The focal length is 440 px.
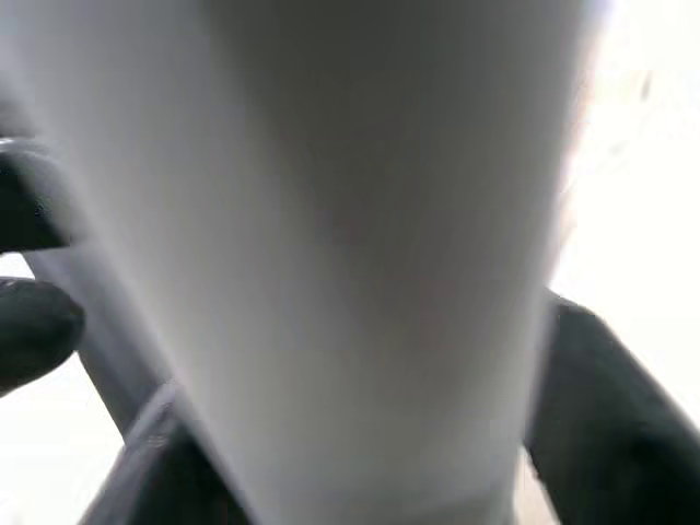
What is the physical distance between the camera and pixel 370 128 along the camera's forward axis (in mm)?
39

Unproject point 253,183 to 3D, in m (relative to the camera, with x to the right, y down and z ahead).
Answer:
(-0.009, -0.007, 0.043)

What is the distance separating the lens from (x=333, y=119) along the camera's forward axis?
0.129ft

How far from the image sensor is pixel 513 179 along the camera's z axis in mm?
45

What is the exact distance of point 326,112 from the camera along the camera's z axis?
0.128 ft

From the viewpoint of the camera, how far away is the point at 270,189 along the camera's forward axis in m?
0.043

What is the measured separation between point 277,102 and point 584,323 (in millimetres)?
55

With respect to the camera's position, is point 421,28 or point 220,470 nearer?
point 421,28

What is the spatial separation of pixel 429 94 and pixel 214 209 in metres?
0.024

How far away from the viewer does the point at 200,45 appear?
0.129ft

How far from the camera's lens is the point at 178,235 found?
0.161ft

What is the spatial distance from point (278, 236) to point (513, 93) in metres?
0.026

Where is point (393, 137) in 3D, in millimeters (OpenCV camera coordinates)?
(4, -11, 40)

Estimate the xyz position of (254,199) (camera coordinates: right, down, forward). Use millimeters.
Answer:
(-9, -6, 44)

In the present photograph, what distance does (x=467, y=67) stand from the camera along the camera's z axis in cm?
3.9

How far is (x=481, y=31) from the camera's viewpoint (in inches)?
1.50

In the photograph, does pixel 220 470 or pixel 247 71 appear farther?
pixel 220 470

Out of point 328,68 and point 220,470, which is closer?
point 328,68

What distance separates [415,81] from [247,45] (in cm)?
1.5
